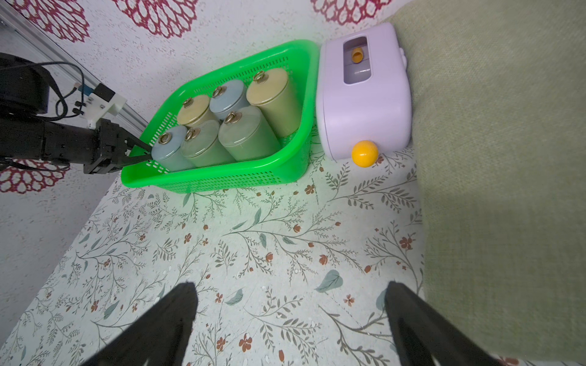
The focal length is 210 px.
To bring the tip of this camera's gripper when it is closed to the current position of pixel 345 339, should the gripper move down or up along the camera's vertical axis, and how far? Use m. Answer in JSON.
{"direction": "down", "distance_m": 0.104}

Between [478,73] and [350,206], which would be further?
[350,206]

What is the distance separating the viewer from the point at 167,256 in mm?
370

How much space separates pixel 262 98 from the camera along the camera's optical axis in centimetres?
33.8

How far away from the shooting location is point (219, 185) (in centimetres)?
37.0

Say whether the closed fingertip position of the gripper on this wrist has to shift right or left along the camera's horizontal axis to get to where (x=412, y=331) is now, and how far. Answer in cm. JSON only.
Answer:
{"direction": "right", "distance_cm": 4.6}

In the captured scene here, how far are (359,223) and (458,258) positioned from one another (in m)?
0.126

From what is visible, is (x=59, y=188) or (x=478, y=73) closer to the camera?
(x=478, y=73)

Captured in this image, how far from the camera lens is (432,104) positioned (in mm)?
201

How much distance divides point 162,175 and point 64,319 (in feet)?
1.129

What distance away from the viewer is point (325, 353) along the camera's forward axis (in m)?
0.212

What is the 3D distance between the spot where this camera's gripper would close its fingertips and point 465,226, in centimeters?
13.5

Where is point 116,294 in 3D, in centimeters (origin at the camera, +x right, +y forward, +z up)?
(-31.6, 37.1, -19.5)

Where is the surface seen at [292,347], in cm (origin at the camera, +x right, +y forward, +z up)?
(0.3, 22.6, -17.3)

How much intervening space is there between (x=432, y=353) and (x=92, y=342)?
1.651ft

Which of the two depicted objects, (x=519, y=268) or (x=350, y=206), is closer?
(x=519, y=268)

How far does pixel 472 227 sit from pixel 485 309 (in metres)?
0.046

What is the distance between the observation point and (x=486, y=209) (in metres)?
0.139

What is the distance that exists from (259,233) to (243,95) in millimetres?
235

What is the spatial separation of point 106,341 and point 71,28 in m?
0.646

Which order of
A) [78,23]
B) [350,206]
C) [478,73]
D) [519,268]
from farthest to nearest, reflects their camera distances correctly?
1. [78,23]
2. [350,206]
3. [478,73]
4. [519,268]

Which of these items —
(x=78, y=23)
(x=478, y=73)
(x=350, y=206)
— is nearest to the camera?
(x=478, y=73)

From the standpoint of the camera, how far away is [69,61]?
0.555 meters

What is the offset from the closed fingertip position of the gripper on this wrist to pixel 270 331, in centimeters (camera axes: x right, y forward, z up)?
(-2.4, 14.7, -11.8)

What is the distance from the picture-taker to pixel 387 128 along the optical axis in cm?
23.8

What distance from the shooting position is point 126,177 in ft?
1.218

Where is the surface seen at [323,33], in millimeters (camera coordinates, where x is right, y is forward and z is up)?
(65, 398, 264)
